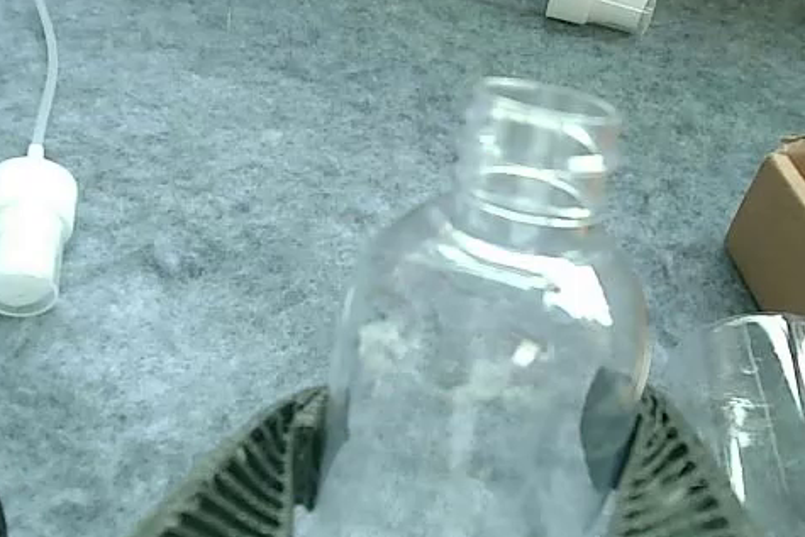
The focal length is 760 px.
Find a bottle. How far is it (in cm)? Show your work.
Position in the image: (494, 348)
Edges: (335, 355), (634, 404)
Span in pixels = √((634 − 335)² + (404 − 355)²) = 303 px
True span ≈ 5.5 cm
Distance from the camera = focal length × true span ÷ span in pixels = 760 × 5.5 ÷ 303 = 13.8 cm
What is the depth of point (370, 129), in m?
0.266
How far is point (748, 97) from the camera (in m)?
0.300
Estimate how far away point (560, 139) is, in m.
0.127
